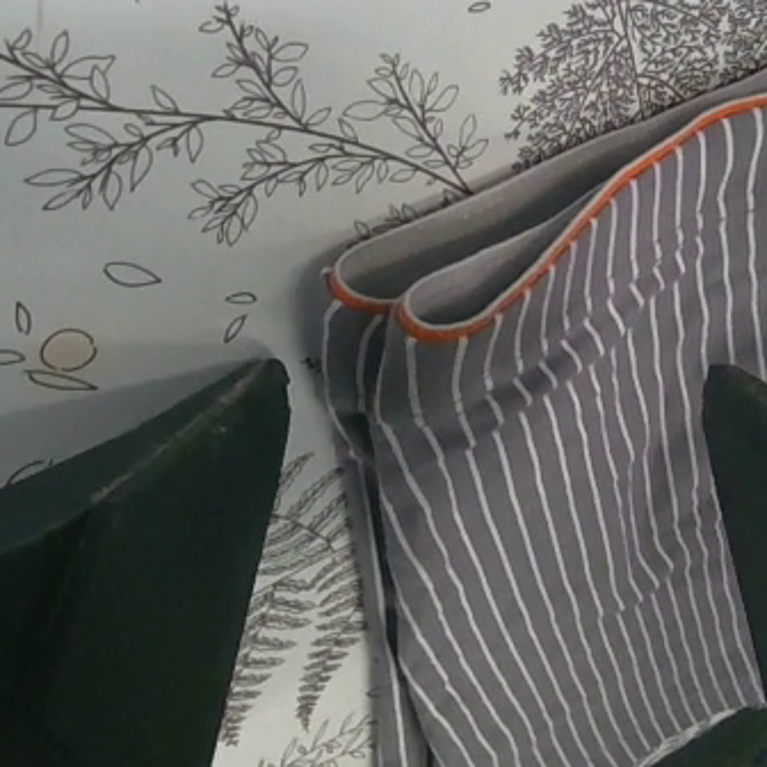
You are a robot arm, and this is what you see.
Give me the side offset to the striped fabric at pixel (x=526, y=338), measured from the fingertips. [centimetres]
right 0.6 centimeters
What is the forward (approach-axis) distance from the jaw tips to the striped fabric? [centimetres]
1.2 centimeters
